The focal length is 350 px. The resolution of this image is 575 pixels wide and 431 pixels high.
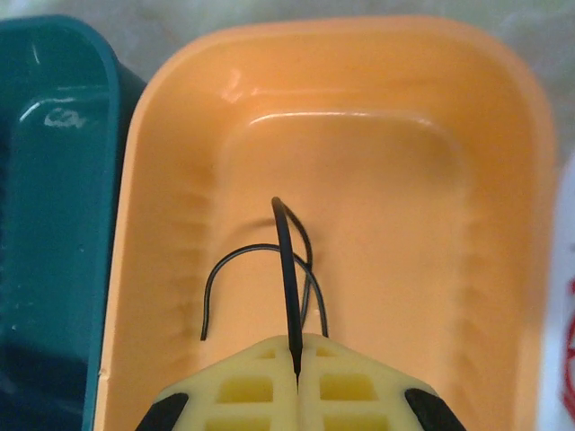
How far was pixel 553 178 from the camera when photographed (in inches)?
4.22

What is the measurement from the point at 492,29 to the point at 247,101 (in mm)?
130

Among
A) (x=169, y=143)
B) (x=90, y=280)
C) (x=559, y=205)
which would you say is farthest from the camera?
(x=90, y=280)

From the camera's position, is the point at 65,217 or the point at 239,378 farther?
the point at 65,217

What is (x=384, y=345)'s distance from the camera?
17.8 centimetres

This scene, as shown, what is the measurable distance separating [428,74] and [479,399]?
136 millimetres

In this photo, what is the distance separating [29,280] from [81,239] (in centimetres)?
5.5

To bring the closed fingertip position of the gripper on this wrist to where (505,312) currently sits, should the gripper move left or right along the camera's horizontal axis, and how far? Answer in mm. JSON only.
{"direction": "right", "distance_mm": 77}

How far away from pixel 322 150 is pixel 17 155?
0.744 feet

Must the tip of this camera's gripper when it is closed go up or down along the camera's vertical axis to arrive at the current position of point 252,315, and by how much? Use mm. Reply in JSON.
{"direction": "down", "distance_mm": 20}

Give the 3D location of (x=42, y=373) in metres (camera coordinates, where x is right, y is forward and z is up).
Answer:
(-0.173, 0.241, -0.110)

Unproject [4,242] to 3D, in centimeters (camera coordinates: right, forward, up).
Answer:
(-20.9, 25.4, -2.0)

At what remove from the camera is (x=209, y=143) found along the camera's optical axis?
19.4 centimetres

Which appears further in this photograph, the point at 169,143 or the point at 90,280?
the point at 90,280

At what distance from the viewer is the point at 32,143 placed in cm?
25.5

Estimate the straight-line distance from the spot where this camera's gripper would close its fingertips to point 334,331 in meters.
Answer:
0.10

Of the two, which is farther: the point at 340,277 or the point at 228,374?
the point at 340,277

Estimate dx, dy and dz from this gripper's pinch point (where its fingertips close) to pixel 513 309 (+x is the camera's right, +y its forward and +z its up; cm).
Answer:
(7.6, 2.8, 0.4)

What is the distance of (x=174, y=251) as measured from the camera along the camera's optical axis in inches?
7.22

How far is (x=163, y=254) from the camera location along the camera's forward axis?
0.580ft

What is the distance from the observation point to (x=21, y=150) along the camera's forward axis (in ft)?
0.83

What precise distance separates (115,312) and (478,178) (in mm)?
173

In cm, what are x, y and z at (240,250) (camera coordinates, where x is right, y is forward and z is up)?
(-2.8, 20.0, -2.0)

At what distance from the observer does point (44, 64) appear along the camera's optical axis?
0.21m

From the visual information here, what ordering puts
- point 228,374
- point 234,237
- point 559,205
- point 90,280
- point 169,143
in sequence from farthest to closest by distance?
point 90,280
point 234,237
point 169,143
point 559,205
point 228,374

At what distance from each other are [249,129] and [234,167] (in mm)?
24

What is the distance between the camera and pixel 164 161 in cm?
17.0
